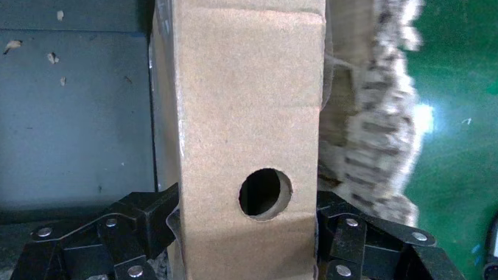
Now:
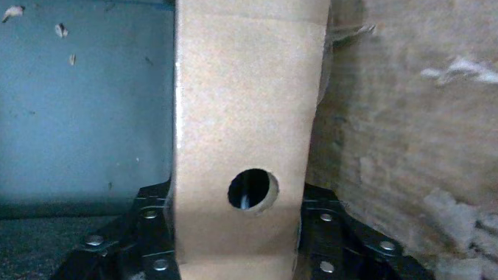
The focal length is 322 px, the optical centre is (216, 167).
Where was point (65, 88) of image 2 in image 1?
[58, 105]
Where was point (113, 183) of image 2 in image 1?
[102, 186]
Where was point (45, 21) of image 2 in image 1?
[39, 51]
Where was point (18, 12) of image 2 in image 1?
[17, 45]
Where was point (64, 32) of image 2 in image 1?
[55, 59]
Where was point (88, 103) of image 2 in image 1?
[77, 117]
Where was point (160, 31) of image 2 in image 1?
[136, 54]
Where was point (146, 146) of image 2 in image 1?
[129, 152]
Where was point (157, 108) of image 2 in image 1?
[137, 119]
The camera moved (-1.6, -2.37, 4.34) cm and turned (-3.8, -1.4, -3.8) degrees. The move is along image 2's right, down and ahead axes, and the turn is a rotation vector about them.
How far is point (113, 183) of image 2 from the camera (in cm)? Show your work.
Same point in image 1: (102, 186)
Lens distortion: small
Without the rotation = (102, 186) rotated by (3.8, 1.4, 3.8) degrees = (111, 157)
Shift in y = 157 - 183 = -26 px
Pixels from centre = 157 - 167 = -10 px
Depth = (focal length * move down - pixels from centre * move ahead) / shift = (322 * (-2.37) - (-10) * 4.34) / (-26) = (-763.14 - (-43.4)) / (-26) = -719.74 / (-26) = 27.7 cm
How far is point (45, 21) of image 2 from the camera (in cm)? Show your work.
Same point in image 1: (39, 51)
Lens distortion: small
Without the rotation = (39, 51) rotated by (3.8, 1.4, 3.8) degrees = (53, 16)
Shift in x = 53 - 45 = 8 px, too small to triangulate
Depth by eye ≈ 23.4 cm
